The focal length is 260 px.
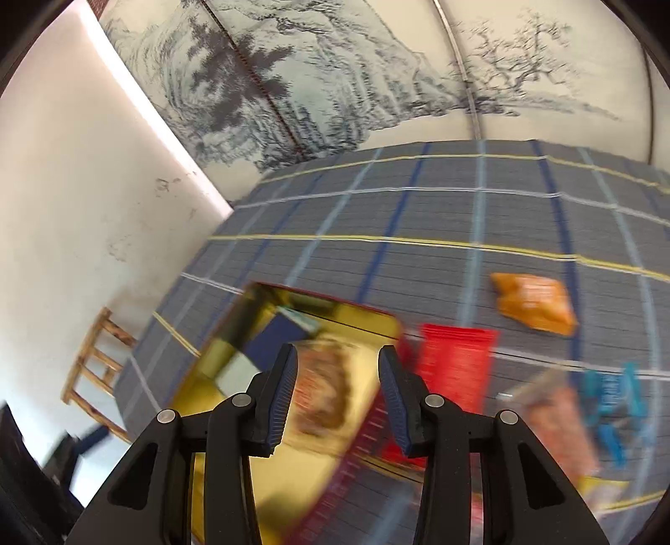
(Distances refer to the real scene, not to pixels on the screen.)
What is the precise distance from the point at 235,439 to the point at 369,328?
167 mm

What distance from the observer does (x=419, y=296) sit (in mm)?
229

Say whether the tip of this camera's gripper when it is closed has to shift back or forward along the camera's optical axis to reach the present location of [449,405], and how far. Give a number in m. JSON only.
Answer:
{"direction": "back", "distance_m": 0.055}

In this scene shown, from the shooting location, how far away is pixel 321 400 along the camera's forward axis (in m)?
0.180

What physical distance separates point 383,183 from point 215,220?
948 mm

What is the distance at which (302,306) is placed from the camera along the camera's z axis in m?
0.253

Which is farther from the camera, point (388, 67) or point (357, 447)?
point (388, 67)

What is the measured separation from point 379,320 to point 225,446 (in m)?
0.152

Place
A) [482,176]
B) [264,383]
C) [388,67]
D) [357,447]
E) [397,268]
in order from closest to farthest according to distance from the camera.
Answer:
[264,383], [357,447], [397,268], [482,176], [388,67]

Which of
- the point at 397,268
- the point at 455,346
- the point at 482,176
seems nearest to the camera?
the point at 455,346

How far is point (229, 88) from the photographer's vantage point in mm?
545

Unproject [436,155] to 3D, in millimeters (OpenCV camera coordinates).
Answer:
(173, -222, 380)

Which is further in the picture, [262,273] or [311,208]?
[311,208]

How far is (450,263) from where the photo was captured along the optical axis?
0.237m

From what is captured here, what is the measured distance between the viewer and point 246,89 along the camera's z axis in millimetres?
545

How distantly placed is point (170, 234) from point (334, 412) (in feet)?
3.472

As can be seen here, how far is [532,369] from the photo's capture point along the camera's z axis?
143 mm

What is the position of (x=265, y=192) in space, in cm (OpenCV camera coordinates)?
(-17.1, -22.0, 57.7)

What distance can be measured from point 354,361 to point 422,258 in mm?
126

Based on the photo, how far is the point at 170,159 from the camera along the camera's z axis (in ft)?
2.730

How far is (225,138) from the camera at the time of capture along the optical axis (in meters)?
0.720

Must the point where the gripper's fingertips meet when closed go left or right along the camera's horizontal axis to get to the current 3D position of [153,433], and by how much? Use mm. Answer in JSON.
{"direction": "left", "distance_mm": 56}

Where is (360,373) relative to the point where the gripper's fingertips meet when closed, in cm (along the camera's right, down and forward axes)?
(1.9, 3.8, 7.6)

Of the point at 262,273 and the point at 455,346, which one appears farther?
the point at 262,273

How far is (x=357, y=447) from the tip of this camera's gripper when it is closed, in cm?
6.6

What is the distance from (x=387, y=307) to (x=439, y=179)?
224mm

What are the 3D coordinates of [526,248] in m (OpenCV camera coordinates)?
(0.191, -0.036, 0.205)
